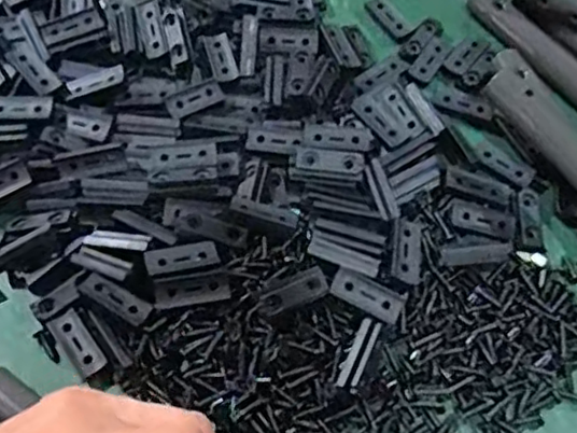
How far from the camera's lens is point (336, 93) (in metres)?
0.383

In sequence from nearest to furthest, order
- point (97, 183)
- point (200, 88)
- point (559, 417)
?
point (559, 417) < point (97, 183) < point (200, 88)

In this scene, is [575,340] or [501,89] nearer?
[575,340]

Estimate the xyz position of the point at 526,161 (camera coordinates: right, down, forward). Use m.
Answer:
(0.133, -0.031, 0.384)

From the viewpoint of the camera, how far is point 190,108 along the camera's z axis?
1.243ft

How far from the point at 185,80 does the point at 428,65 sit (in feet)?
0.479

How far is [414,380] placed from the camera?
1.048 ft

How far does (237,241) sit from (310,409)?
0.088 metres

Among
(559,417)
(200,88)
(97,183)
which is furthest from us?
(200,88)

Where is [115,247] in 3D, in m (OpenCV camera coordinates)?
(-0.084, 0.015, 0.330)

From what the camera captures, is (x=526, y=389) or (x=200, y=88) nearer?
(x=526, y=389)

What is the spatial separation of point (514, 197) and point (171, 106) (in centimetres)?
19.2

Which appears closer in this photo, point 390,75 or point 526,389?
point 526,389

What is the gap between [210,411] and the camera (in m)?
0.306

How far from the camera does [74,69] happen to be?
385mm

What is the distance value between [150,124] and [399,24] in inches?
6.72

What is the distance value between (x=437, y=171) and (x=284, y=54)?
0.365ft

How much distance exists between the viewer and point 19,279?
1.109 ft

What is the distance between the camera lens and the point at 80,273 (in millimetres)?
333

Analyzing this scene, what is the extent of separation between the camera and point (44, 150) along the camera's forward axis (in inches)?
14.08

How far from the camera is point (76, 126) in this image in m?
0.365

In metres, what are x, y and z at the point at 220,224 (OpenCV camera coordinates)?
(-0.034, 0.004, 0.339)

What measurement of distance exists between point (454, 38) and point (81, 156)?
237 millimetres
